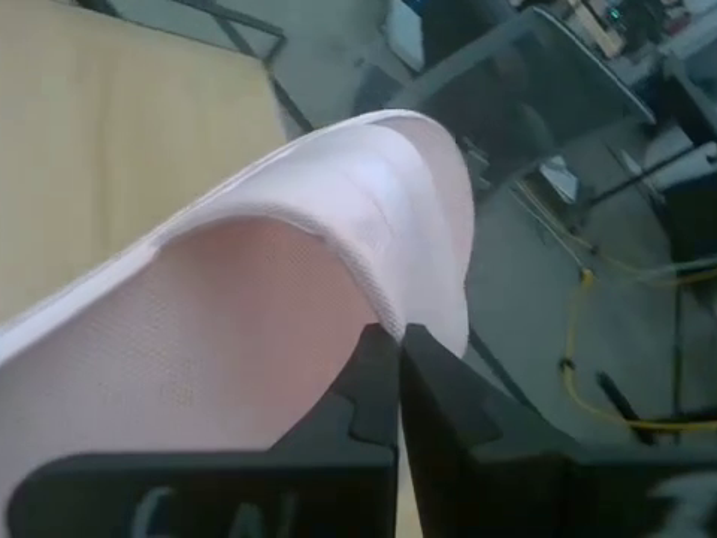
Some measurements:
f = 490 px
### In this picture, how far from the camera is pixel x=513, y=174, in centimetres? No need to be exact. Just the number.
138

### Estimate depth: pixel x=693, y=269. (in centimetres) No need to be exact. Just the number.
369

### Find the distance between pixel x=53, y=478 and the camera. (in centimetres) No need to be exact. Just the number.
3

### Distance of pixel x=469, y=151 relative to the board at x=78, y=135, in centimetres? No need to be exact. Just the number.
114

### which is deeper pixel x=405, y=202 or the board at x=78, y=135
board at x=78, y=135

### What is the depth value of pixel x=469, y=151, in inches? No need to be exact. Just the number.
51

